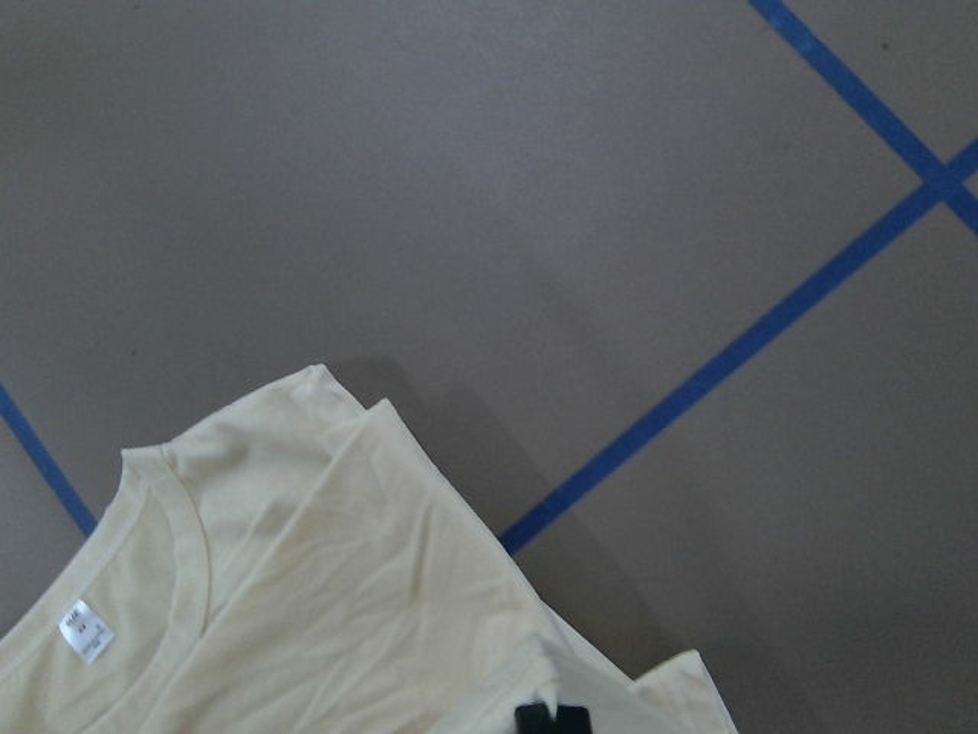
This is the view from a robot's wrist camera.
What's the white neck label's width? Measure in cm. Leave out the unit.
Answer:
2.6
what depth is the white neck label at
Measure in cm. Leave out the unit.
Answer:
34.5
